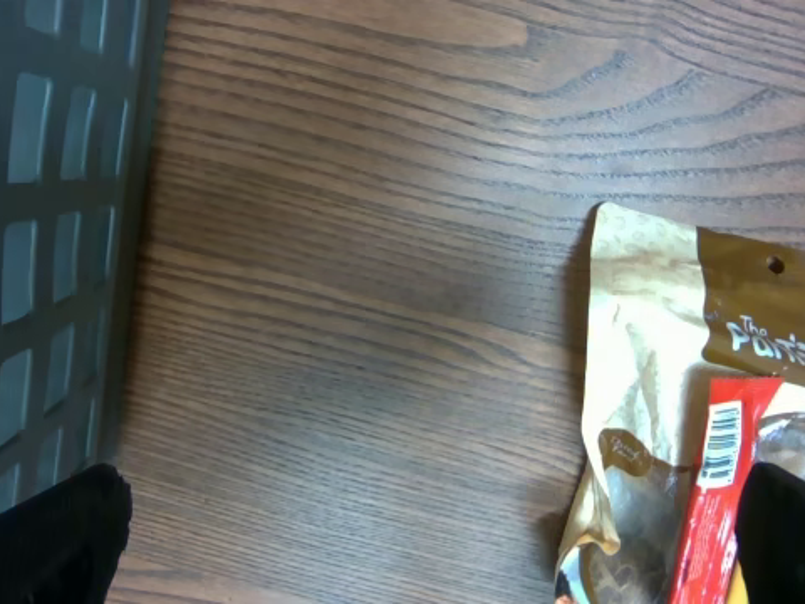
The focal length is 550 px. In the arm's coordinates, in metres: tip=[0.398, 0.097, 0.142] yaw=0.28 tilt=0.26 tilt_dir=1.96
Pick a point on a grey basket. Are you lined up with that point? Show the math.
Grey basket: at (19, 78)
Where the gripper would land: (428, 313)
Error right in the image: about -0.097 m
Error up in the image: about 0.079 m
Image right, in the arm's axes = (cos(yaw), sin(yaw)) = (cos(0.28), sin(0.28)) = (0.961, 0.276)
Image up, in the arm's axes = (-sin(yaw), cos(yaw)) = (-0.276, 0.961)
Move = error right * image right + error up * image up = -0.097 * (0.961, 0.276) + 0.079 * (-0.276, 0.961) = (-0.115, 0.049) m
Goal = tip + move = (0.398, 0.097) + (-0.115, 0.049) = (0.283, 0.146) m
Distance to move = sqrt((-0.115)^2 + 0.049^2) = 0.125 m
Lined up (within 0.02 m)? 0.125 >= 0.02, so no
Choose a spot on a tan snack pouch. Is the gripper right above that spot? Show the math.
Tan snack pouch: at (715, 302)
Where the gripper would land: (428, 313)
Error right in the image: about 0.114 m
Error up in the image: about 0.012 m
Image right, in the arm's axes = (cos(yaw), sin(yaw)) = (cos(0.28), sin(0.28)) = (0.961, 0.276)
Image up, in the arm's axes = (-sin(yaw), cos(yaw)) = (-0.276, 0.961)
Move = error right * image right + error up * image up = 0.114 * (0.961, 0.276) + 0.012 * (-0.276, 0.961) = (0.106, 0.043) m
Goal = tip + move = (0.398, 0.097) + (0.106, 0.043) = (0.504, 0.140) m
Distance to move = sqrt(0.106^2 + 0.043^2) = 0.114 m
Lined up (within 0.02 m)? 0.114 >= 0.02, so no
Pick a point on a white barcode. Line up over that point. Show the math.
White barcode: at (723, 421)
Where the gripper would land: (428, 313)
Error right in the image: about 0.110 m
Error up in the image: about -0.027 m
Image right, in the arm's axes = (cos(yaw), sin(yaw)) = (cos(0.28), sin(0.28)) = (0.961, 0.276)
Image up, in the arm's axes = (-sin(yaw), cos(yaw)) = (-0.276, 0.961)
Move = error right * image right + error up * image up = 0.110 * (0.961, 0.276) + (-0.027) * (-0.276, 0.961) = (0.113, 0.004) m
Goal = tip + move = (0.398, 0.097) + (0.113, 0.004) = (0.511, 0.101) m
Distance to move = sqrt(0.113^2 + 0.004^2) = 0.113 m
Already lined up (within 0.02 m)? 0.113 >= 0.02, so no
